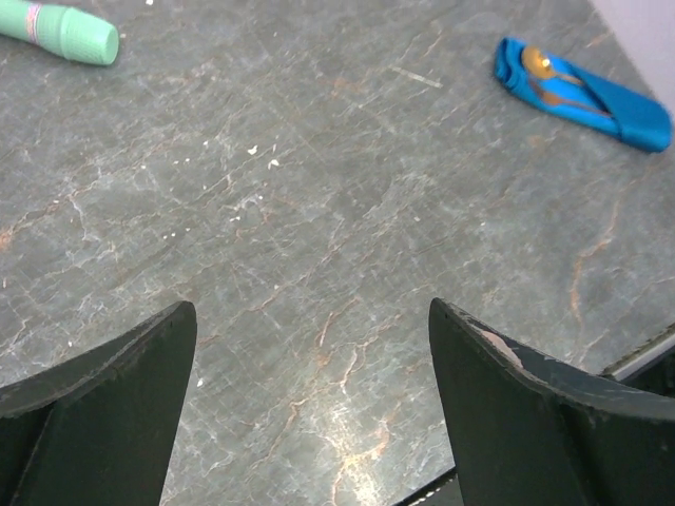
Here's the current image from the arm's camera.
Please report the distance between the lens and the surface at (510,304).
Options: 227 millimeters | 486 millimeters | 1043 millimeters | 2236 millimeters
486 millimeters

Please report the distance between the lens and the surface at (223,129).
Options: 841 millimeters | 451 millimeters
451 millimeters

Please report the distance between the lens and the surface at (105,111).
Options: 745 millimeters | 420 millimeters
420 millimeters

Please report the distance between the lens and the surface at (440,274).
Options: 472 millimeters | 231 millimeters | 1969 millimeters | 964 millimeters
472 millimeters

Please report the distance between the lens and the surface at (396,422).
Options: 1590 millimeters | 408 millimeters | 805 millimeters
408 millimeters

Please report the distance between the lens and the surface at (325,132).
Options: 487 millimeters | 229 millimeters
487 millimeters

